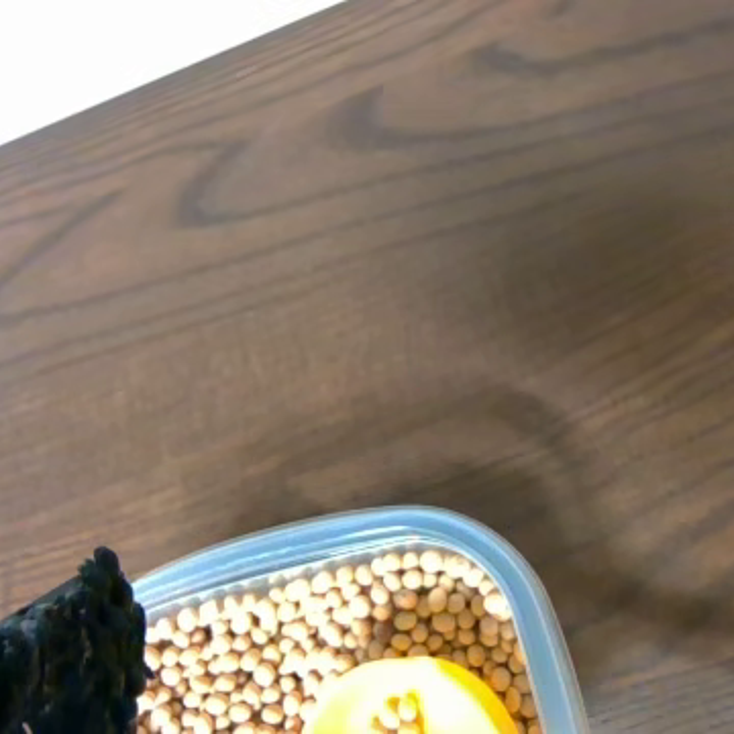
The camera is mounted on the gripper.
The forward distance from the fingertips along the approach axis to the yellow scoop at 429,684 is 2 inches.
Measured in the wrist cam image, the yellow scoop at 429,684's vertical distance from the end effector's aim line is 3 inches down.
